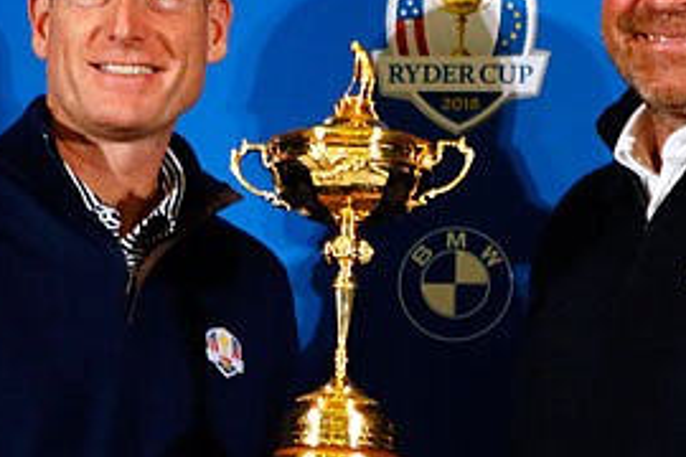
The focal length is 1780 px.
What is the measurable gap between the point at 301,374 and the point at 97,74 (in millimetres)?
714

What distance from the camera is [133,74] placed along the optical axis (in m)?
2.49

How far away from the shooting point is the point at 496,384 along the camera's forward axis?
294cm

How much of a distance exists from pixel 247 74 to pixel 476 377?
0.64 meters

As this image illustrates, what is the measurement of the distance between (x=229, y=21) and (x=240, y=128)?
316 mm

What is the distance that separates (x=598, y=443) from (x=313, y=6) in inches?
42.1

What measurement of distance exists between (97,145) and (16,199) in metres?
0.17

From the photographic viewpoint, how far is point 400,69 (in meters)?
2.97

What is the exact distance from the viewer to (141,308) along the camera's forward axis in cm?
244

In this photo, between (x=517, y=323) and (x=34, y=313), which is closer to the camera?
(x=34, y=313)

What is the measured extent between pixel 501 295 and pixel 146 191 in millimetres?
670

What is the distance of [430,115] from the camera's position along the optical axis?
9.70ft

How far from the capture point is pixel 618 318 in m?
2.26

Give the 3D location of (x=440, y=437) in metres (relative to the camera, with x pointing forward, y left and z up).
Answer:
(2.94, -0.16, -0.35)

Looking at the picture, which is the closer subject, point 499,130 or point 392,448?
point 392,448

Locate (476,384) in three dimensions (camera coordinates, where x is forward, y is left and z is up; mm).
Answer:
(2941, -220, -258)

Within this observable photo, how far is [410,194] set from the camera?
96.9 inches

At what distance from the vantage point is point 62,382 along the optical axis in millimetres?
2345

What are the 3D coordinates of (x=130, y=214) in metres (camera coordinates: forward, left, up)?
(2.55, 0.30, 0.02)

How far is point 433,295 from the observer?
9.69ft
